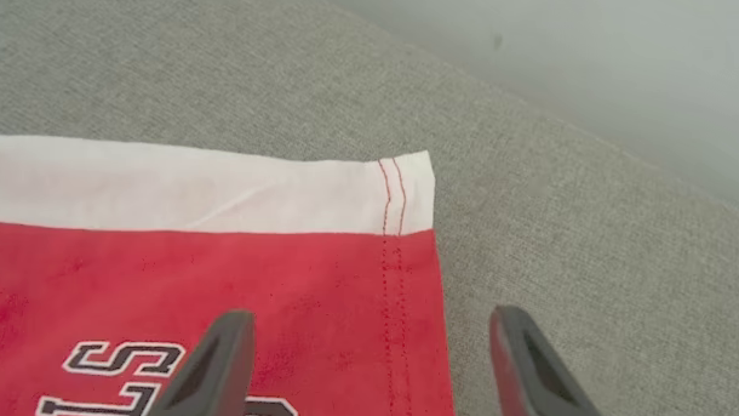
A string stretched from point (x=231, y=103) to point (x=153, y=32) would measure 0.05 m.
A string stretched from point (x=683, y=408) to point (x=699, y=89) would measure 0.23 m.
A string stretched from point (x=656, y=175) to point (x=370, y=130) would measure 0.12 m.
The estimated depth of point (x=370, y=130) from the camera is 0.23 m.
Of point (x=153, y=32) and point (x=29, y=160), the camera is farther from point (x=153, y=32).
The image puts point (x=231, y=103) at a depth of 0.23 m.
